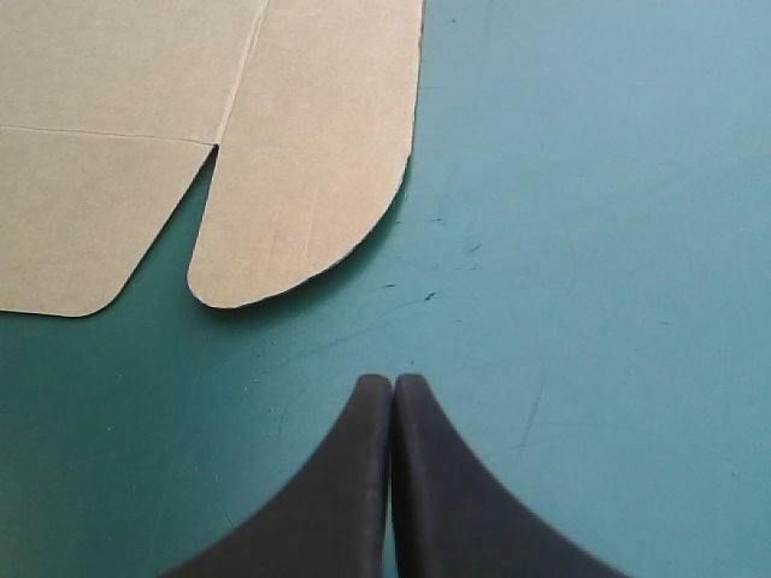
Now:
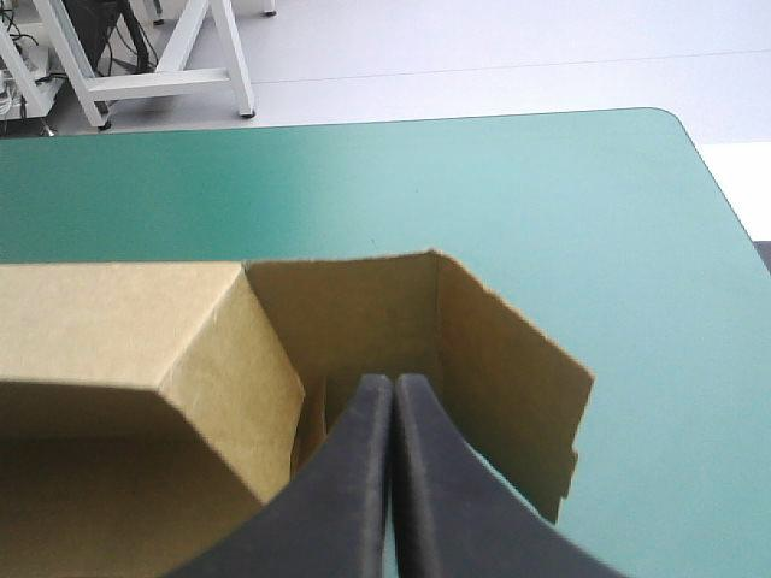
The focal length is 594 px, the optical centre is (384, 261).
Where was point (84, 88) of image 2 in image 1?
out of view
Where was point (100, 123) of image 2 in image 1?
out of view
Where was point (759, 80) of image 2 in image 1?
out of view
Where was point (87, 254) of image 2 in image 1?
out of view
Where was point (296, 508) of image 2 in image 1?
on the gripper
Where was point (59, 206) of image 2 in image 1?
out of view
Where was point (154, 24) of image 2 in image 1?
out of view
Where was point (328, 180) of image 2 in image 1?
out of view
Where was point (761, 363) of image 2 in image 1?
out of view
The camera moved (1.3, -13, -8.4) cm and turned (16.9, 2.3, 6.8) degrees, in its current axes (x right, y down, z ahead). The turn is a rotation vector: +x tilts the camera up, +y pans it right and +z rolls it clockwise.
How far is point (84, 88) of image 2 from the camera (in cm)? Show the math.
In image 1: out of view, so can't triangulate
Depth by eye ≈ 164.1 cm
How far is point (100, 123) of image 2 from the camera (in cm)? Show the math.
In image 1: out of view, so can't triangulate
Depth by eye ≈ 173.2 cm
